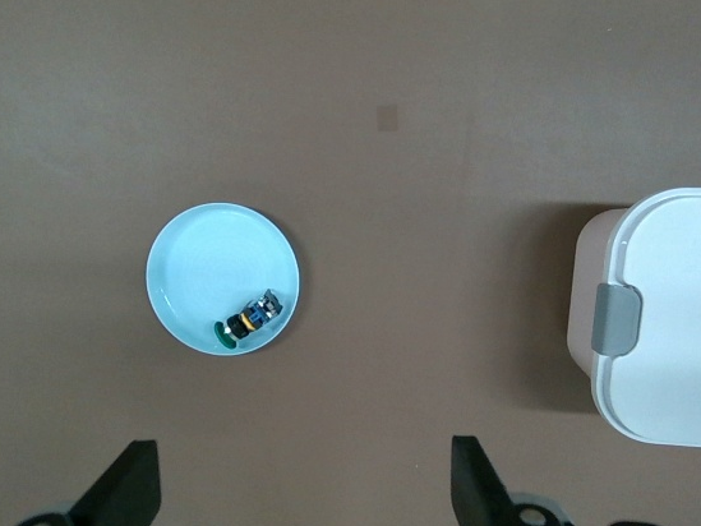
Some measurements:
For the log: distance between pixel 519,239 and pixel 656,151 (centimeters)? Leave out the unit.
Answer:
18.6
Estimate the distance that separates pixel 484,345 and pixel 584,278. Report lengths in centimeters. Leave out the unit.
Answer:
14.3
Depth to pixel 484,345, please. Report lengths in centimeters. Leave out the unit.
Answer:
61.5
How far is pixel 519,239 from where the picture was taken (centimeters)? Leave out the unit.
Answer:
59.6
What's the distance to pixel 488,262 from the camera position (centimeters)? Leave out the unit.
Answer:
60.1
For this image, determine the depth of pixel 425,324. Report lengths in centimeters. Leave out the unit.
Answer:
61.4
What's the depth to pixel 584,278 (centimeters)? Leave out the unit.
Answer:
54.0
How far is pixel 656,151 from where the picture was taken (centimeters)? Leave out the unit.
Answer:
57.7
